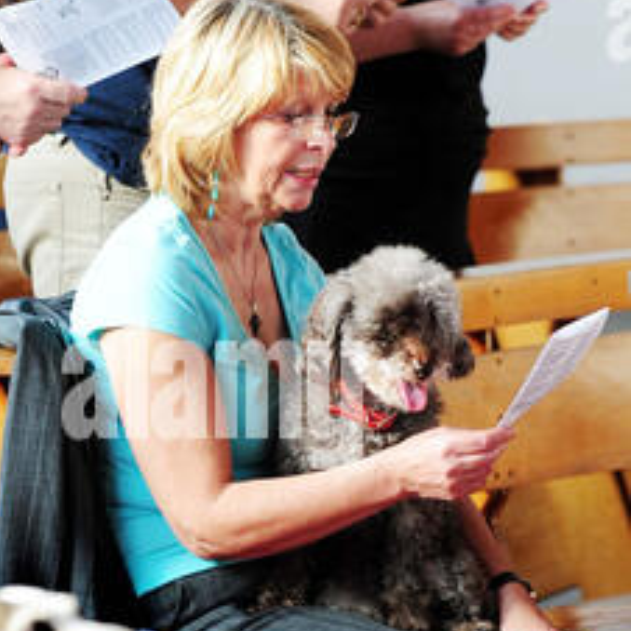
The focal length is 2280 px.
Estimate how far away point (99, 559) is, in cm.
248.8
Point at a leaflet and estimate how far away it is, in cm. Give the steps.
Position in the image: (87, 26)
Edge pixels: (1, 43), (174, 9)
Span in pixels = √((174 − 1)² + (43 − 9)²) = 176 px
Actual span ≈ 20.1 cm
Depth = focal length × actual span / span in pixels = 2280 × 20.1 / 176 = 260.4 cm
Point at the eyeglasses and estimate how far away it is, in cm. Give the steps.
Position in the image: (316, 121)
Edge pixels: (261, 118), (355, 124)
Span in pixels = √((355 − 261)² + (124 − 118)²) = 94 px
Actual span ≈ 10.5 cm
Depth = focal length × actual span / span in pixels = 2280 × 10.5 / 94 = 254.7 cm
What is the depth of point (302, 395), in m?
2.547
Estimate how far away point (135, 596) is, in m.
2.518
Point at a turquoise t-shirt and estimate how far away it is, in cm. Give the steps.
Position in the image: (202, 316)
Edge pixels: (143, 593), (185, 216)
Span in pixels = √((185 − 143)² + (593 − 216)²) = 379 px
Actual span ≈ 41.3 cm
Depth = focal length × actual span / span in pixels = 2280 × 41.3 / 379 = 248.5 cm
